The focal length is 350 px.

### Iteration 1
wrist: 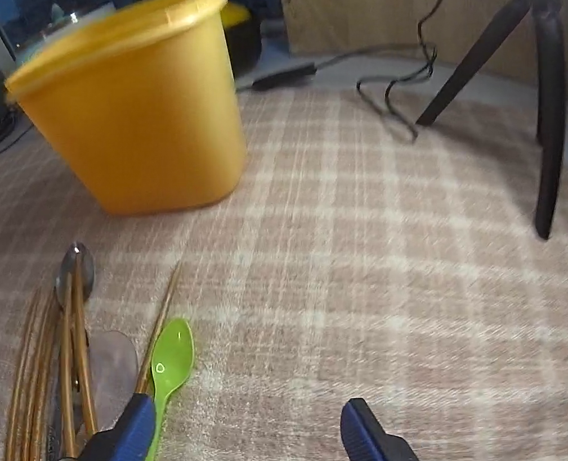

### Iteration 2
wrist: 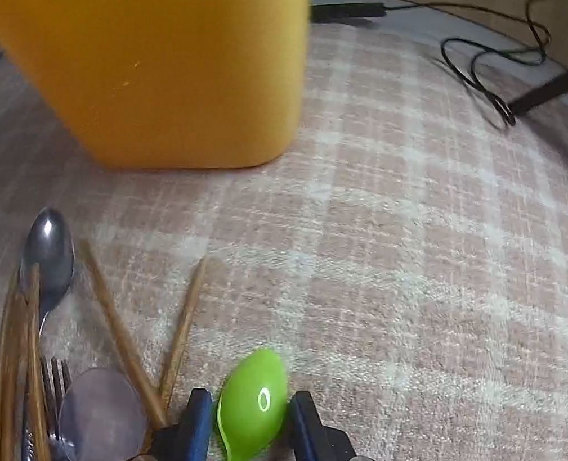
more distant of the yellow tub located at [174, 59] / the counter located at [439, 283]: counter
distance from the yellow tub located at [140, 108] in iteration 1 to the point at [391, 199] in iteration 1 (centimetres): 17.2
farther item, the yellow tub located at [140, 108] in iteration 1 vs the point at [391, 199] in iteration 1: point at [391, 199] in iteration 1
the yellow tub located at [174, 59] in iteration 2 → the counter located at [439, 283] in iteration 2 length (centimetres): 13.8
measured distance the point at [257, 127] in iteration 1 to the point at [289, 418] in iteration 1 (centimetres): 25.1
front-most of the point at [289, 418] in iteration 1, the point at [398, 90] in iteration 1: point at [289, 418] in iteration 1
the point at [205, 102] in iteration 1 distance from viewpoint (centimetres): 19.3
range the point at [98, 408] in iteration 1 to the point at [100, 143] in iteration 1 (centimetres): 16.3
